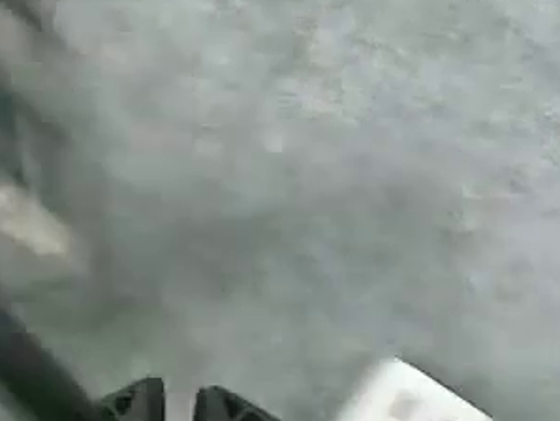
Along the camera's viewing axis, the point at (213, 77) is 0.246 m out.
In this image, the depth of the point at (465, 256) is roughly 0.236 m.
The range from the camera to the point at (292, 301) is 0.228 m.
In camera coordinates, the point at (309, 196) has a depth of 0.237 m.
